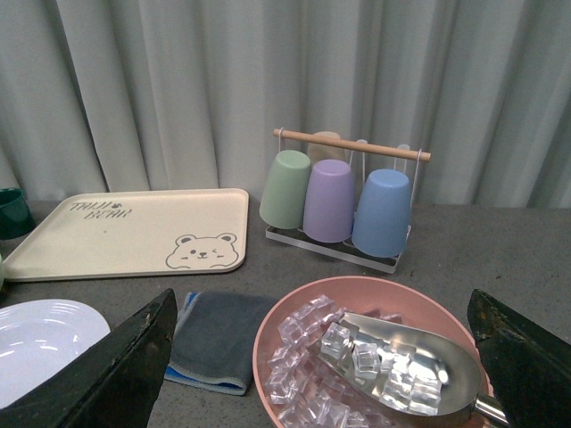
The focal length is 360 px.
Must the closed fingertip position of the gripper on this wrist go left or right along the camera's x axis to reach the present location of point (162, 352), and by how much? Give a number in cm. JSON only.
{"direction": "left", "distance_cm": 3.9}

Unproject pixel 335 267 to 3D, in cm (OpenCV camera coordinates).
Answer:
(7.8, 7.9, 56.5)

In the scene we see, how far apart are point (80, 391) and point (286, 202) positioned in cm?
48.1

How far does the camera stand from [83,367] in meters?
0.069

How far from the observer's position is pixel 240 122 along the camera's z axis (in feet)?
2.211

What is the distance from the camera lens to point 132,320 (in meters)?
0.083

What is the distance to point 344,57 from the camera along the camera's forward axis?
60.5 centimetres

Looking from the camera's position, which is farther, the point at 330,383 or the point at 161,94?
the point at 161,94

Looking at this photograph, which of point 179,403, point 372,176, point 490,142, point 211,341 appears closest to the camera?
point 179,403

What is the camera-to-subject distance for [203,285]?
0.532 meters

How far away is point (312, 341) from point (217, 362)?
0.382ft

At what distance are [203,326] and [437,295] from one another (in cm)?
32.9

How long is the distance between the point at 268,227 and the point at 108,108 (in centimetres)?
36.4

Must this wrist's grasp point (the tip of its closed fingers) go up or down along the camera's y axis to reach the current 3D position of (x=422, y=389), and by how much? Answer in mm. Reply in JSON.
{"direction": "down", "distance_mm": 119}

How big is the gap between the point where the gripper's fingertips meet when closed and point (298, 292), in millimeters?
275

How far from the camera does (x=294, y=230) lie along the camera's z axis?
0.606m

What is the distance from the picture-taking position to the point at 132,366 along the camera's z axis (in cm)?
7.6

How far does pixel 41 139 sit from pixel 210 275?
1.482 feet

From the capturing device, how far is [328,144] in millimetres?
570

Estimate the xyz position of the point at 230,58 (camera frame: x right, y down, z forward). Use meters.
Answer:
(-0.096, -0.278, 0.614)

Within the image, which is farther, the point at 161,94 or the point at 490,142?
the point at 490,142

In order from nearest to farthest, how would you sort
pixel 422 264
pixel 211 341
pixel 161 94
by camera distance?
pixel 211 341 < pixel 422 264 < pixel 161 94

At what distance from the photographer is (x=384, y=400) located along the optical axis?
0.961 ft

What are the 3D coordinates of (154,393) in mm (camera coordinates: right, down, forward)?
(-32, 43, 87)

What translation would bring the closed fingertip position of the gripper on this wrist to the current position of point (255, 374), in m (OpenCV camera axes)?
(-0.033, 0.106, 0.192)

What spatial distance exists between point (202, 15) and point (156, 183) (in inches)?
13.62

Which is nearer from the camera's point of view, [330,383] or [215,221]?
[330,383]
